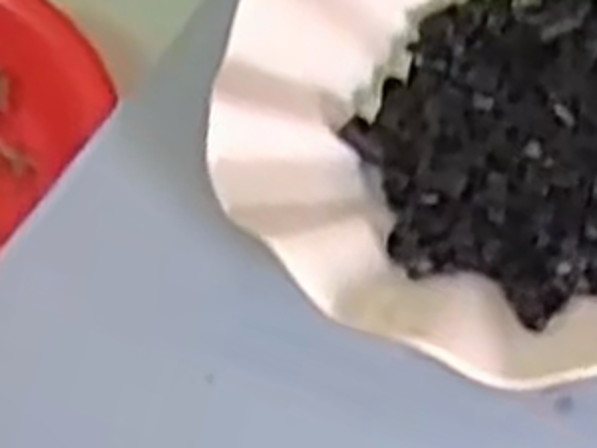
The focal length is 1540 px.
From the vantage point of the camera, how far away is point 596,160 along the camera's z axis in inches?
17.12

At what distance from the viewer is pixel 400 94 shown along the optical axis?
45.7 centimetres

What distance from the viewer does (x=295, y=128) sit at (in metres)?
0.444

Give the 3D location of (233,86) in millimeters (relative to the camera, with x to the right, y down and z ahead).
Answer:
(-18, -39, 445)

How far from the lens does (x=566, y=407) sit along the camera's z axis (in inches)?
15.89

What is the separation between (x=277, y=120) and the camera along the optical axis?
44.3cm

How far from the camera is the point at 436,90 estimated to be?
17.95 inches

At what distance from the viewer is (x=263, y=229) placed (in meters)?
0.416

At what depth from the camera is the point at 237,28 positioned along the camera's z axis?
0.457 m

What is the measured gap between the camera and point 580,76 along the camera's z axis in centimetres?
45.3
